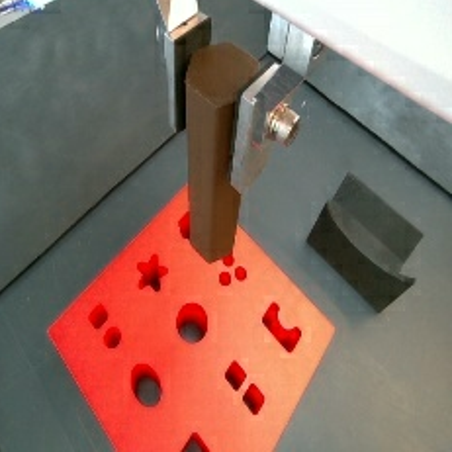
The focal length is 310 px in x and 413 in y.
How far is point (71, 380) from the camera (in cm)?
35.6
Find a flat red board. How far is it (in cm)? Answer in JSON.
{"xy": [196, 323], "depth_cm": 38.8}
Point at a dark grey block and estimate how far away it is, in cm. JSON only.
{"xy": [364, 235], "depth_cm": 45.6}
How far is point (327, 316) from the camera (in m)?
0.406
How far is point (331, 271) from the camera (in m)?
0.436
